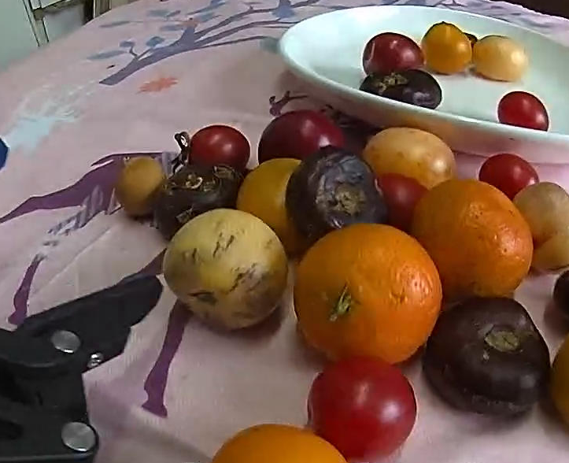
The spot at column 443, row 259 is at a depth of 6.1 in.
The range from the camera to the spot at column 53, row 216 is 9.6 in.
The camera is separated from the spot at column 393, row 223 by 7.2 in.
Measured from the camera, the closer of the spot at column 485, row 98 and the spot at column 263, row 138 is the spot at column 263, row 138.
